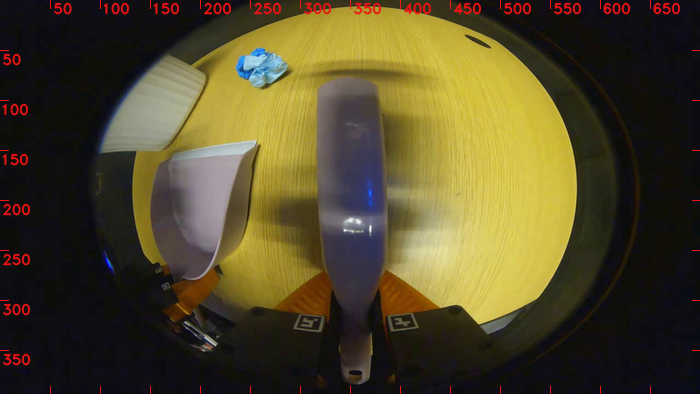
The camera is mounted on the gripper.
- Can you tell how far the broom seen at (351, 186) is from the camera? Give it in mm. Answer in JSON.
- {"value_mm": 86}
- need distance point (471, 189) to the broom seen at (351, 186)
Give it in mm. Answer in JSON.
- {"value_mm": 125}
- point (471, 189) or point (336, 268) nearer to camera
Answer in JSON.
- {"value": "point (336, 268)"}
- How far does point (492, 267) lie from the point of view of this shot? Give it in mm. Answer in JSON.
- {"value_mm": 147}
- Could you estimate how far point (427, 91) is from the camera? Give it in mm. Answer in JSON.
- {"value_mm": 127}
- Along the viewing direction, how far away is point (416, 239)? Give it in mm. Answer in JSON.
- {"value_mm": 150}
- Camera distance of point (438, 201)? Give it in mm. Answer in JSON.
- {"value_mm": 143}
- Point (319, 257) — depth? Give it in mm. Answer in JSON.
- {"value_mm": 161}
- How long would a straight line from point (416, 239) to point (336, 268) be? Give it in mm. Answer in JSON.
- {"value_mm": 90}
